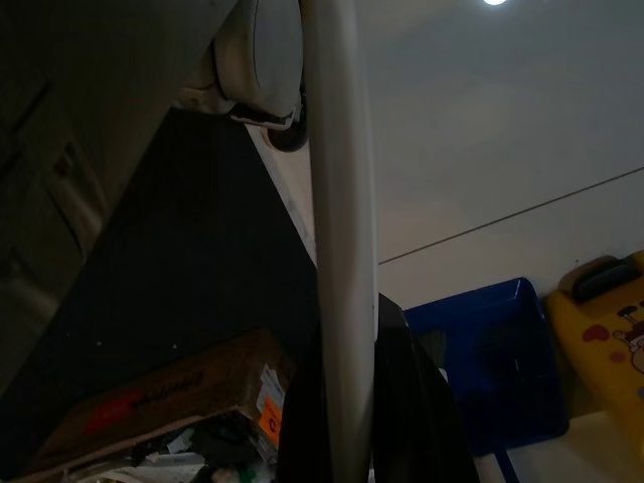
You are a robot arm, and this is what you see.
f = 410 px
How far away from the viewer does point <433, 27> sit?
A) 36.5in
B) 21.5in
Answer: B) 21.5in
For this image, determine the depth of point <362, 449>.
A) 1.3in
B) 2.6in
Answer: B) 2.6in
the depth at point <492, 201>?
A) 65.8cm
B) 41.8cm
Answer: A) 65.8cm
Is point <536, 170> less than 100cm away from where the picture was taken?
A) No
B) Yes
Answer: B) Yes
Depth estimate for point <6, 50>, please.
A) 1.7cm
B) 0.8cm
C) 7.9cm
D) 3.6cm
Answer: C) 7.9cm
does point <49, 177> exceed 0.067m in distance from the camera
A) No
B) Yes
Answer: B) Yes
